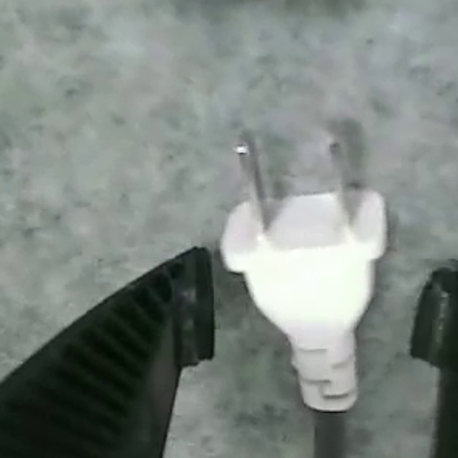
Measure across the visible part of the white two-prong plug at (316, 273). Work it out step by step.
Actual span ≈ 2.3 cm
Edges: (224, 257), (373, 283)
Span in the image = √((373 − 224)² + (283 − 257)²) = 151 px
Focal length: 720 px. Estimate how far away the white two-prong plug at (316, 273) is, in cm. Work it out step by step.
Depth = focal length × actual span ÷ span in the image = 720 × 2.3 ÷ 151 = 11.0 cm
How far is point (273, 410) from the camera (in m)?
0.131
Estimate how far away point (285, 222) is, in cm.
11.1
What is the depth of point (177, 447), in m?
0.138
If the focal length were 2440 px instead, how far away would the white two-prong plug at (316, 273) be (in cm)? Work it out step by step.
Depth = focal length × actual span ÷ span in the image = 2440 × 2.3 ÷ 151 = 37.2 cm
